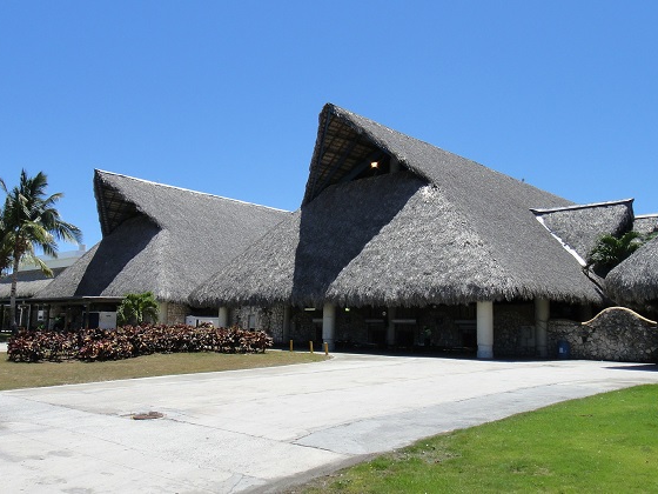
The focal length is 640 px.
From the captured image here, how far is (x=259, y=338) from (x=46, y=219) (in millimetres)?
22413

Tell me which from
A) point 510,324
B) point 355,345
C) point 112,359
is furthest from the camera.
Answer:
point 355,345

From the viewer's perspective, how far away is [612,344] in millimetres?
22571

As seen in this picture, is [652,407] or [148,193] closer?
[652,407]

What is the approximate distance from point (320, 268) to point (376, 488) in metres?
21.8

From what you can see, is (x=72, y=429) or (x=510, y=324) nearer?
(x=72, y=429)

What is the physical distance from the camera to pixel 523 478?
614cm

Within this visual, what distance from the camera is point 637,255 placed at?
19834 millimetres

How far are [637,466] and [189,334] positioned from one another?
62.4ft

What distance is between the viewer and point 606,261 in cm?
2744

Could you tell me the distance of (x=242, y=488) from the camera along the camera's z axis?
6.08m

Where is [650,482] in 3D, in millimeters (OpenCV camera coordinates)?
(2970, 2178, 5934)

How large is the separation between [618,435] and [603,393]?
4.46 m

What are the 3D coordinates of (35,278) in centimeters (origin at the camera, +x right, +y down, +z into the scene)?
(-2473, 263, 5386)

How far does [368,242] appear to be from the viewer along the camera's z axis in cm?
2693

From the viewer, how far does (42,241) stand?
39.1 m

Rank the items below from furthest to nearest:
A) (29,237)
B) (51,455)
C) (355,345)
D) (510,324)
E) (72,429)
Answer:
(29,237), (355,345), (510,324), (72,429), (51,455)

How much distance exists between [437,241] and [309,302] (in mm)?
5982

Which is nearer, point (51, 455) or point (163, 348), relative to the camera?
point (51, 455)

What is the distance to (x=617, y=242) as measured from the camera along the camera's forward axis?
27162mm

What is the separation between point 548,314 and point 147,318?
18063 millimetres

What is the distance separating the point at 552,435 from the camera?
26.4 feet

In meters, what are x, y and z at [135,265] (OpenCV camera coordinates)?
(-10.55, 1.00, 34.88)
